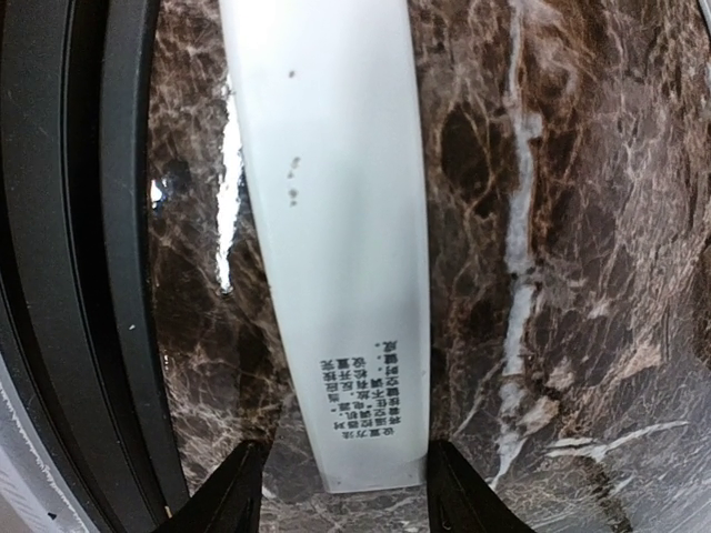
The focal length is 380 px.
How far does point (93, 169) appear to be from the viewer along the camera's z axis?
0.061m

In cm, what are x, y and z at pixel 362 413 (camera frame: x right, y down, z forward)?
(0.4, 3.3, 8.2)

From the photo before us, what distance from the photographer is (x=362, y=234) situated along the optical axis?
0.209ft

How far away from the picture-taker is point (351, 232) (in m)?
0.063

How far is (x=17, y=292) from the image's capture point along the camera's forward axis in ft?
0.237

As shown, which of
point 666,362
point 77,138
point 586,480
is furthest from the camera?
point 586,480

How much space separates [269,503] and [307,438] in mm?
39

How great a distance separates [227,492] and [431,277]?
60 millimetres

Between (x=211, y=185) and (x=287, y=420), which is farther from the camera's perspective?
(x=287, y=420)

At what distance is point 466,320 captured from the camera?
7.4 centimetres

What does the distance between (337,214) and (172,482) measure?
10.4cm

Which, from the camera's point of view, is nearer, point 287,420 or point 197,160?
point 197,160

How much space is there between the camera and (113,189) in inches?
2.45

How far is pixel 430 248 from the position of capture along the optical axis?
68 millimetres

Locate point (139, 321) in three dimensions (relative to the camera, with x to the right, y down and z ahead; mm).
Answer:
(-45, 12, 75)

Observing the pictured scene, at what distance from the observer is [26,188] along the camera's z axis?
2.40 inches

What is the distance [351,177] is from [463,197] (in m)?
0.020

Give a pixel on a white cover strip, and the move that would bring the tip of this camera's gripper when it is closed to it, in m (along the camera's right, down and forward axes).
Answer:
[334,222], offset (-0.002, -0.059, -0.031)
